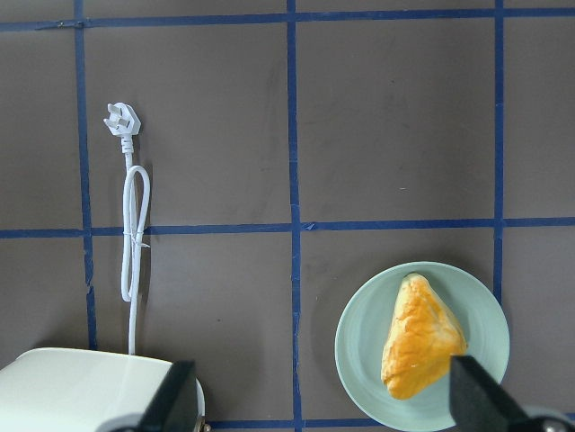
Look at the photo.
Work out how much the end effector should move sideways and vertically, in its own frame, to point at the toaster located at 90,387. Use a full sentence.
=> Aligning the claw with the toaster located at 90,387 in the gripper's own frame takes 212 millimetres left and 141 millimetres down.
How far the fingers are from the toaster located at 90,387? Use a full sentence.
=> The separation between the fingertips and the toaster located at 90,387 measures 351 millimetres.
